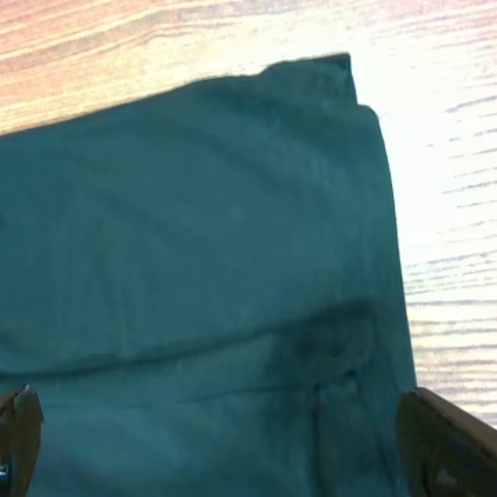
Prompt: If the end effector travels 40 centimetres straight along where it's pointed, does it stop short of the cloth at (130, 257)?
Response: No.

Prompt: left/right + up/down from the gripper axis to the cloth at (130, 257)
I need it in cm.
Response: left: 6.3, down: 6.8

